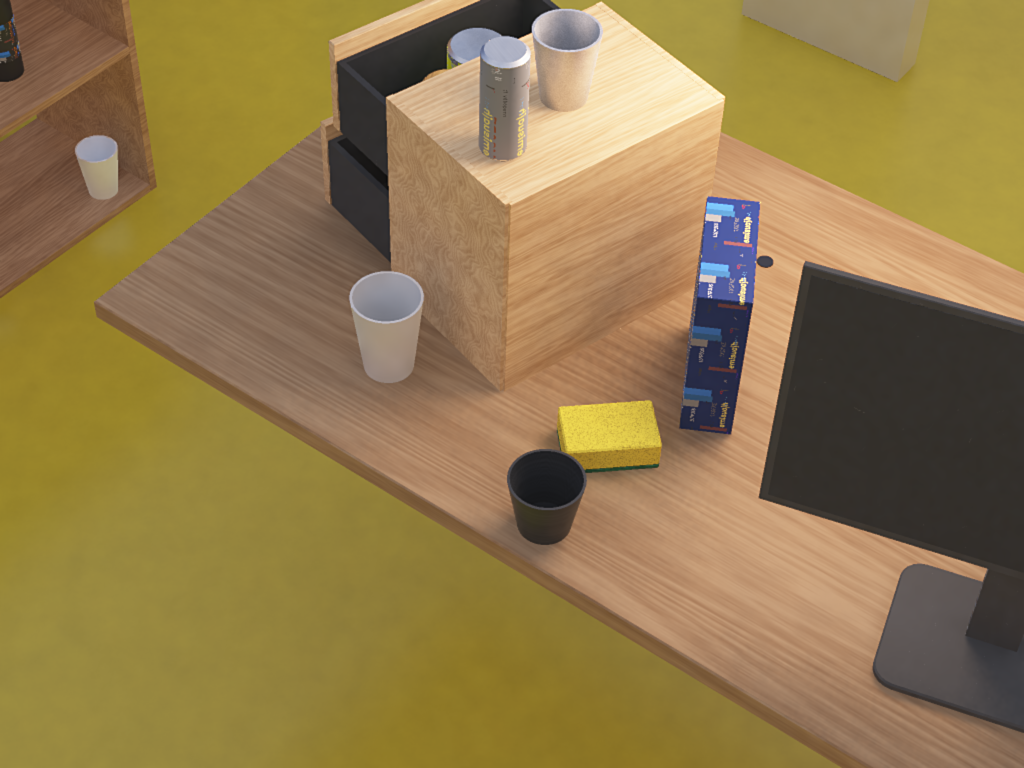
Based on this photo, what's the distance between the sponge seen at (x=610, y=436) and the box seen at (x=720, y=314), in feet? Leave out the unit.
0.6
Find the distance between the box seen at (x=720, y=314) and the camera. I need it in feet. Leave out the unit.
6.7
By how much does the camera's distance to the spot at (x=329, y=99) exceed its distance to the sponge seen at (x=610, y=436), in feet? Leave out the unit.
5.3
Depth of the cup seen at (x=565, y=57) from the viewer, in feet? Leave out the unit.
6.7
Looking at this photo, what's the depth of the spot at (x=178, y=355), in feet? Leave out the unit.
7.4
Looking at this photo, would you say the spot at (x=258, y=223) is nearer to the camera than the spot at (x=342, y=19)? Write 1 for yes and 0 for no.
1
